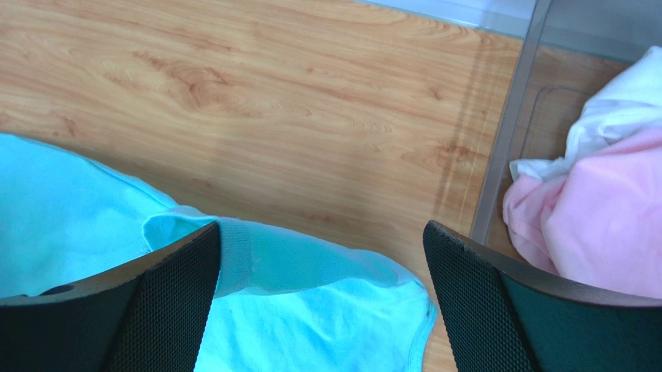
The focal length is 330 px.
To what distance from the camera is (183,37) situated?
16.07 inches

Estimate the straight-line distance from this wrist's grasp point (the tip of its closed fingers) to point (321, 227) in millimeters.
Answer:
228

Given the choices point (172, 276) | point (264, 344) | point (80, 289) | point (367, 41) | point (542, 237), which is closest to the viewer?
point (80, 289)

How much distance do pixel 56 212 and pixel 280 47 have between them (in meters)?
0.333

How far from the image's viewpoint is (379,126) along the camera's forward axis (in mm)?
383

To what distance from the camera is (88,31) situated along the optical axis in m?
0.416

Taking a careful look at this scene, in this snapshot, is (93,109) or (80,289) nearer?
(80,289)

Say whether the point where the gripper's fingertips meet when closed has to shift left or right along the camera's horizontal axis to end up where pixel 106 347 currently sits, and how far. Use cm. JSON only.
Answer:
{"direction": "left", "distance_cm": 4.6}

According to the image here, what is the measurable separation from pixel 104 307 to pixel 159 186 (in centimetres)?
35.6

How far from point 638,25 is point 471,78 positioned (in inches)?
7.39

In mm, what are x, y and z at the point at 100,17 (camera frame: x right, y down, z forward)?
(-286, -213, 417)

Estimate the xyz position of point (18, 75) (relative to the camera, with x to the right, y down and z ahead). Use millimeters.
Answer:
(-387, -138, 416)

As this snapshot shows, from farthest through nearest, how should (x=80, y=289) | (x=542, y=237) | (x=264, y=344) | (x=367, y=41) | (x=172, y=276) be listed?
(x=367, y=41), (x=264, y=344), (x=542, y=237), (x=172, y=276), (x=80, y=289)

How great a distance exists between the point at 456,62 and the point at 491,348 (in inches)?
14.46

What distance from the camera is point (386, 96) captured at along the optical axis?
386mm

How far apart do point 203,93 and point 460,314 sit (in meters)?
0.380

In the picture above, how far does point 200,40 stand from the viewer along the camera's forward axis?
16.00 inches

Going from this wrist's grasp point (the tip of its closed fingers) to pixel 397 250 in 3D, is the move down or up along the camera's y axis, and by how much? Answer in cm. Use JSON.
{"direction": "down", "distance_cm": 5.6}

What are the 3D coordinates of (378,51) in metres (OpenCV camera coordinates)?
(0.061, -0.158, 0.392)

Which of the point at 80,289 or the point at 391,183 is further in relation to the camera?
the point at 391,183

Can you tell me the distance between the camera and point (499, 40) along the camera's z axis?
38.6 cm

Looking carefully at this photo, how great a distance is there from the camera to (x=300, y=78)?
0.394 meters

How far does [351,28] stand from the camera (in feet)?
1.303

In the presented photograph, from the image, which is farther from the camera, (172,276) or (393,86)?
(393,86)

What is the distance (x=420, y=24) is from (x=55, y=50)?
455mm

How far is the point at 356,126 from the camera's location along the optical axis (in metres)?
0.385

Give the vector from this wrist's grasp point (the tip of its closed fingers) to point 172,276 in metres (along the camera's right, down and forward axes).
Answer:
(-0.045, 0.010, -0.051)
